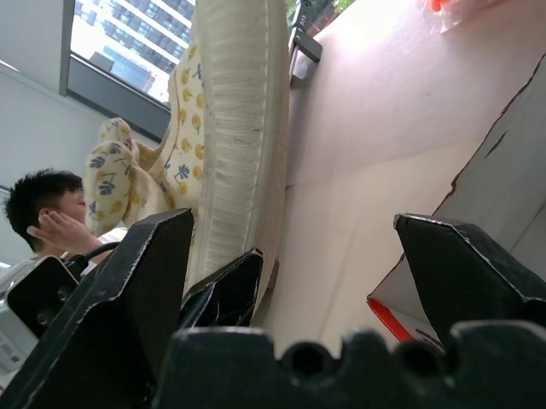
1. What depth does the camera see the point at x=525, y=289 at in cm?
roughly 6.0 cm
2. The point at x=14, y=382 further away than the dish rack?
not in view
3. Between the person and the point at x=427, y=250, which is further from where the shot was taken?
the person
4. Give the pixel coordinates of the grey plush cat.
grey plush cat not visible
